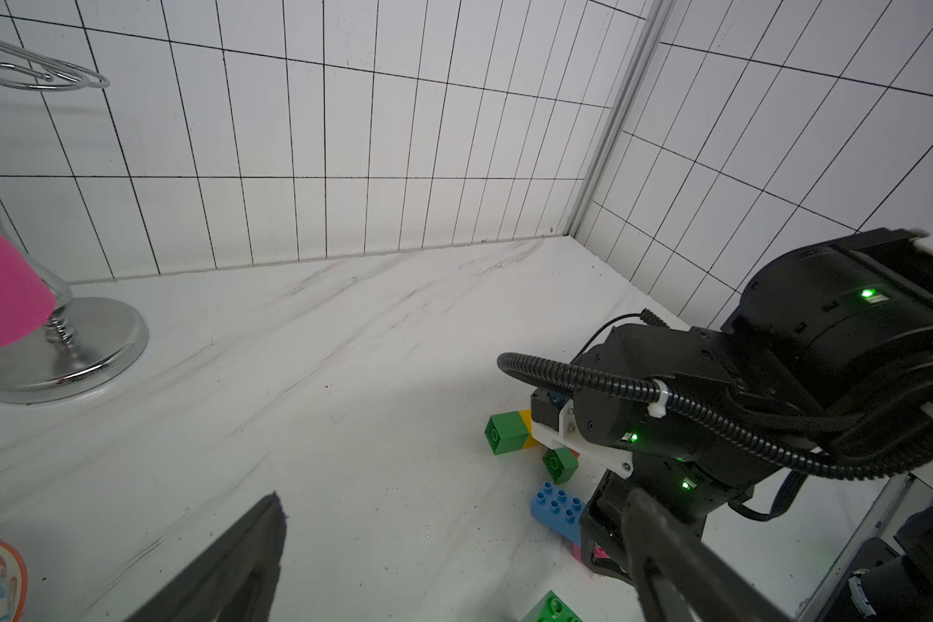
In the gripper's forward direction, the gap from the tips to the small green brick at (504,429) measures 247 mm.
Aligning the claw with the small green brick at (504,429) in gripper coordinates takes 76 mm to the right and 221 mm down.
